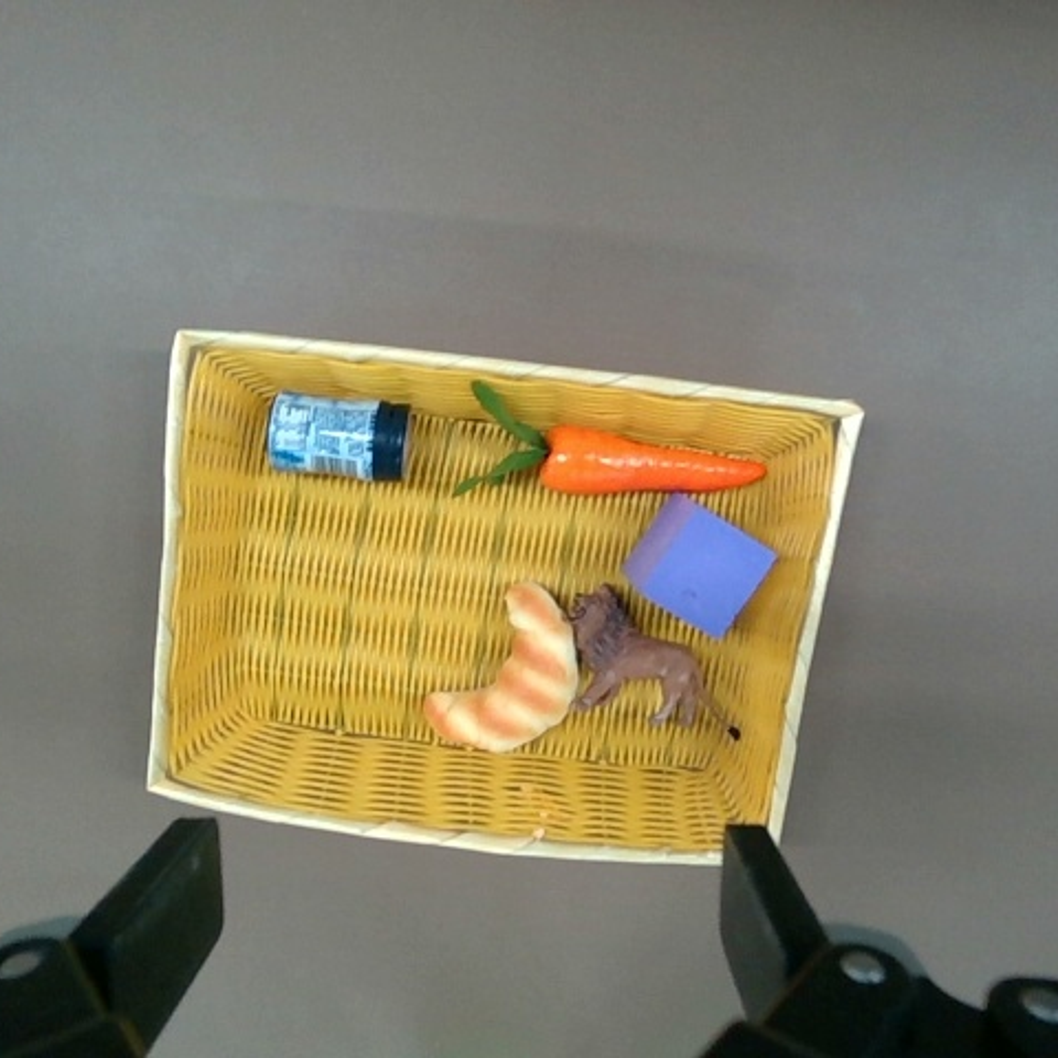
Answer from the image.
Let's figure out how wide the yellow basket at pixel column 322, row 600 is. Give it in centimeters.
38.2 cm
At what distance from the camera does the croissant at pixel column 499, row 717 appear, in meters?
0.536 m
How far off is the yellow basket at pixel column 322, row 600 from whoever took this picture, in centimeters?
55.7 cm
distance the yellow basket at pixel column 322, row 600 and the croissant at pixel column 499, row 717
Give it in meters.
0.138 m
